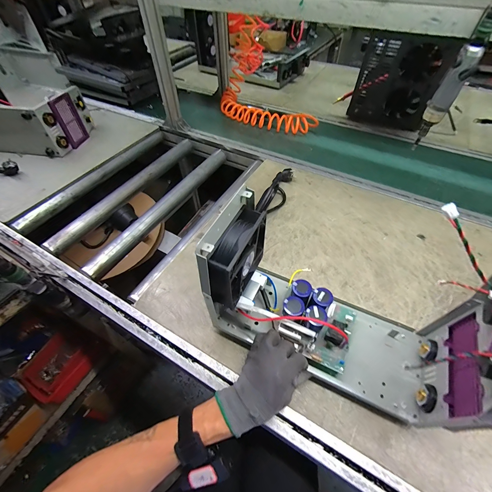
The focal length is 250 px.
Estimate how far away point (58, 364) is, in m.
0.724
